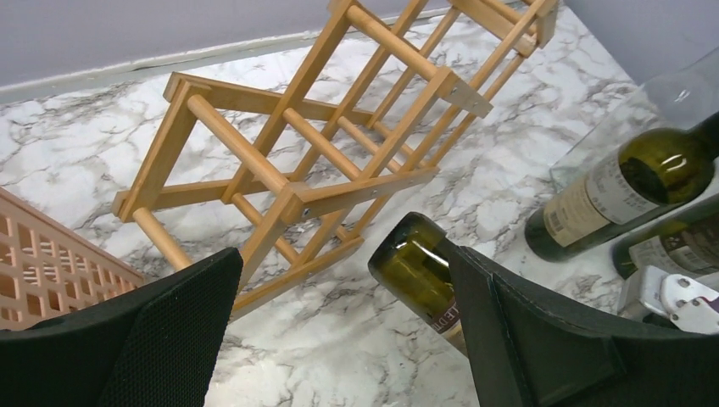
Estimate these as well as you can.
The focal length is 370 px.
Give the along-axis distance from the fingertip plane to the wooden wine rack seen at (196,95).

Ignoring sideways offset, the wooden wine rack seen at (196,95) is ahead of the fingertips along the tool axis by 13.7 centimetres.

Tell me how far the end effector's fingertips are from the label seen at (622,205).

The gap between the jaw tips and the label seen at (622,205) is about 31.7 centimetres.

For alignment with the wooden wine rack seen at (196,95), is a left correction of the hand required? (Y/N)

Y

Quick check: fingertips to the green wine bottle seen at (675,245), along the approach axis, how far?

The along-axis distance from the fingertips to the green wine bottle seen at (675,245) works out to 14.1 centimetres.

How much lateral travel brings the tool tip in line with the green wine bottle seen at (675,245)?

I need to move sideways to line up with the green wine bottle seen at (675,245), and the move is 35.2 centimetres right.

